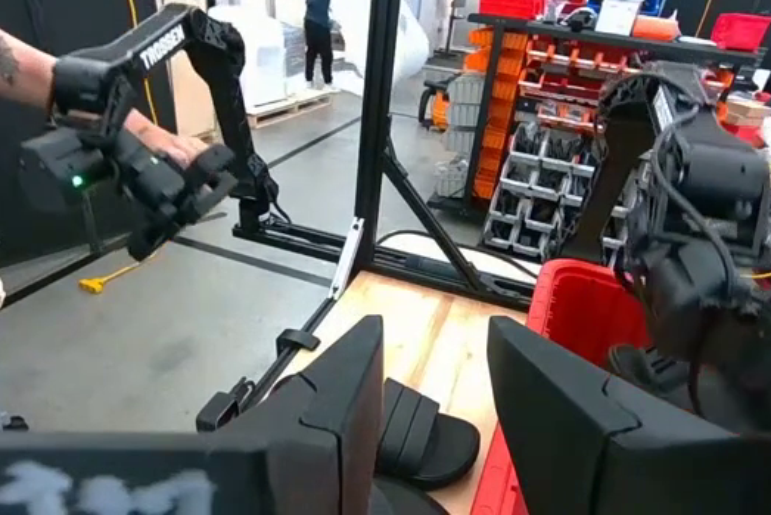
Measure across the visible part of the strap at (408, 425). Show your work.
Actual size ≈ 9.8 cm
Edges: (404, 473), (412, 390)
Size in pixels = √((412 - 404)² + (473 - 390)²) = 83 px
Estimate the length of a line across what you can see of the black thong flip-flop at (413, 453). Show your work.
Actual size ≈ 9.2 cm
Edges: (401, 478), (437, 407)
Size in pixels = √((437 - 401)² + (478 - 407)²) = 80 px
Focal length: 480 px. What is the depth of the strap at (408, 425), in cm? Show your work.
Distance = focal length · actual size / size in pixels = 480 · 9.8 / 83 = 56.7 cm
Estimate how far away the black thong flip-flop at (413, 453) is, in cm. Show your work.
Distance = focal length · actual size / size in pixels = 480 · 9.2 / 80 = 55.2 cm
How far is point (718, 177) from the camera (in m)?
0.358
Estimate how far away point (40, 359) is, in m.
1.601
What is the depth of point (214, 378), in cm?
160.2
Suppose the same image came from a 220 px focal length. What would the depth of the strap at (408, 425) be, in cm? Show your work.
Distance = focal length · actual size / size in pixels = 220 · 9.8 / 83 = 26.0 cm
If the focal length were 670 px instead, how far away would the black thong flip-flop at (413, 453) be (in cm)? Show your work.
Distance = focal length · actual size / size in pixels = 670 · 9.2 / 80 = 77.0 cm
